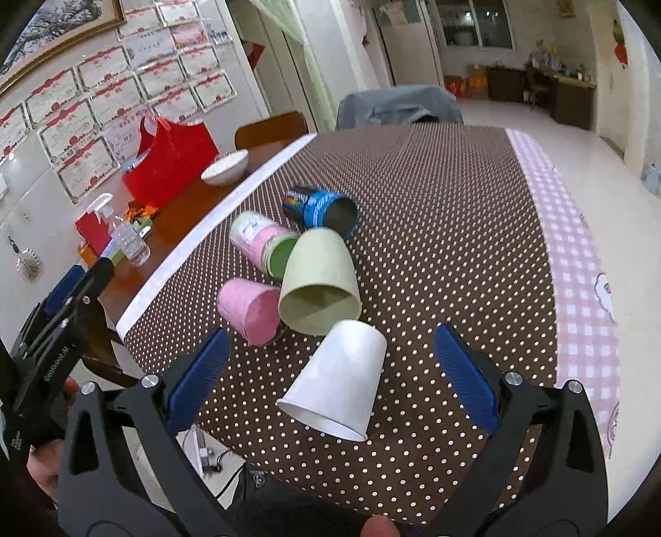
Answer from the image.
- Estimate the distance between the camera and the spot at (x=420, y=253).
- The camera is 30.1 cm from the spot at (x=420, y=253).
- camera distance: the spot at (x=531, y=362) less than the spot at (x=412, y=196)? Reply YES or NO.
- YES
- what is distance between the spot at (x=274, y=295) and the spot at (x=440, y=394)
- About 18.6 cm apart.
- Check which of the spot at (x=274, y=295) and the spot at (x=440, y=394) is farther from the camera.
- Looks like the spot at (x=274, y=295).
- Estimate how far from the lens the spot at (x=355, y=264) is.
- Around 32.0 cm.
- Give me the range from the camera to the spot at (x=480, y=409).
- The depth is 6.4 cm.
